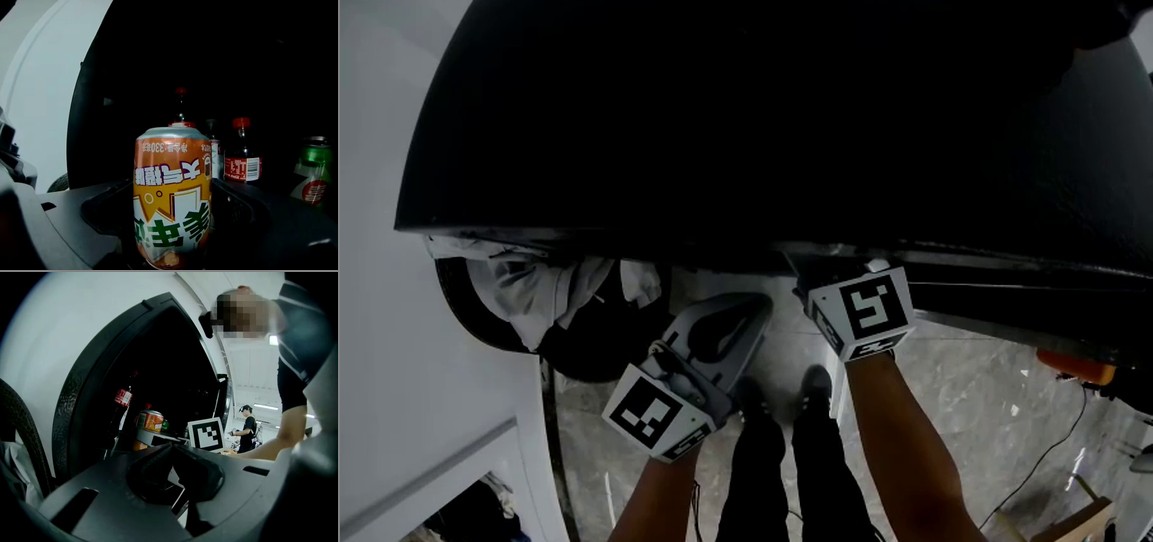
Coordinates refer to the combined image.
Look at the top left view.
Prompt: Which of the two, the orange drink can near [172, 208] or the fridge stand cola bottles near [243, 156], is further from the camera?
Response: fridge stand cola bottles

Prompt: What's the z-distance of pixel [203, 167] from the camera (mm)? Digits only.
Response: 67

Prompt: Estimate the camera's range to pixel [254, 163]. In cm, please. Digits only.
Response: 11.1

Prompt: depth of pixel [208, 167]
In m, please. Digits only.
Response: 0.071

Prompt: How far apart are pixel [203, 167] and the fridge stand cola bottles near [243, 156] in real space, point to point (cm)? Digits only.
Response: 9.4

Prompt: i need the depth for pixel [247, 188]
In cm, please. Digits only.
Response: 5.6

